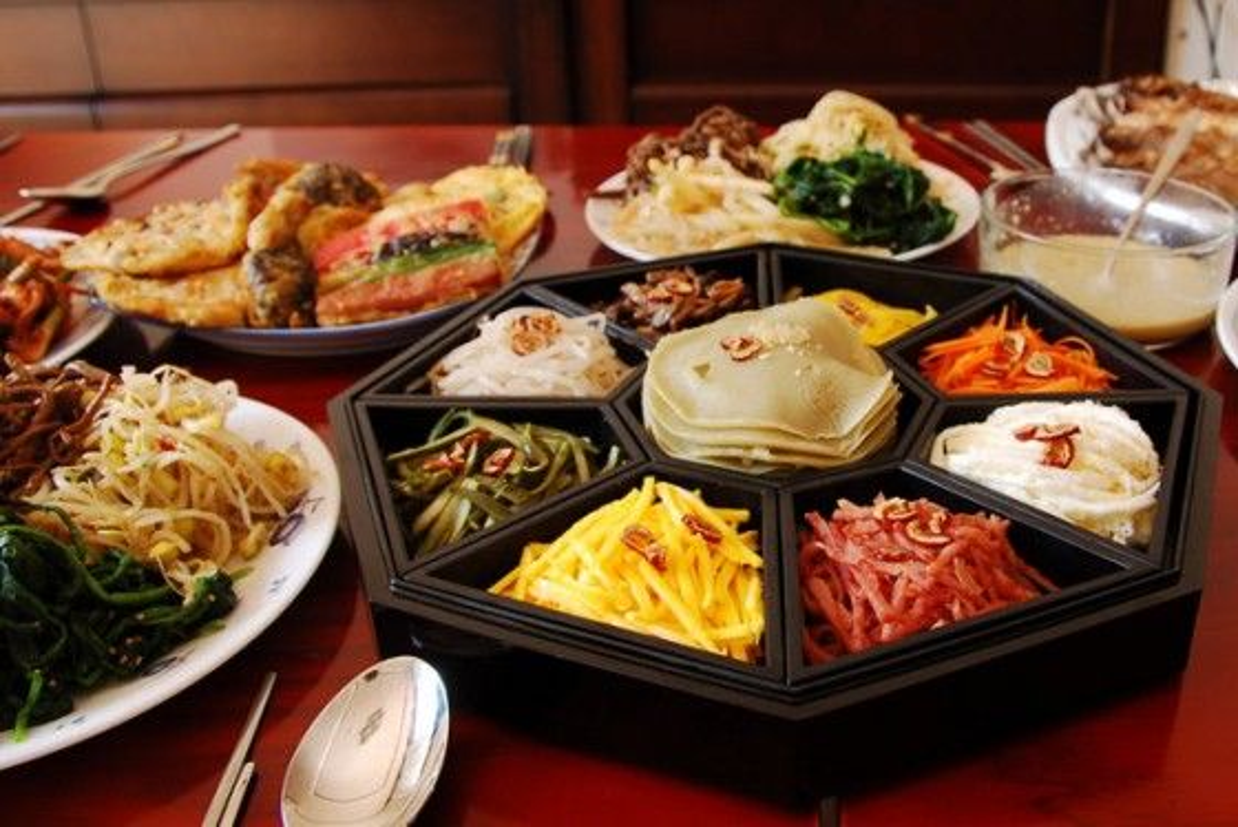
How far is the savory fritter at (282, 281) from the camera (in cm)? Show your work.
Edges: (278, 247), (278, 328)
Physical size across the view ≈ 3.8 cm
Size in pixels = 328 - 247 = 81 px
Focal length ≈ 1450 px
Depth = focal length · physical size / size in pixels = 1450 · 3.8 / 81 = 68.0 cm
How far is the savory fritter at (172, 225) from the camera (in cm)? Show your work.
Edges: (66, 266), (300, 166)
Physical size across the view ≈ 12.7 cm
Size in pixels = √((300 - 66)² + (266 - 166)²) = 254 px
Depth = focal length · physical size / size in pixels = 1450 · 12.7 / 254 = 72.5 cm
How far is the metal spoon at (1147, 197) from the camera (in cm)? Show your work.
Edges: (1197, 110), (1104, 271)
Physical size across the view ≈ 8.8 cm
Size in pixels = √((1197 - 1104)² + (271 - 110)²) = 186 px
Depth = focal length · physical size / size in pixels = 1450 · 8.8 / 186 = 68.6 cm
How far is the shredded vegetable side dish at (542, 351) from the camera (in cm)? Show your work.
Edges: (431, 369), (631, 369)
Physical size across the view ≈ 8.2 cm
Size in pixels = 631 - 431 = 200 px
Depth = focal length · physical size / size in pixels = 1450 · 8.2 / 200 = 59.4 cm
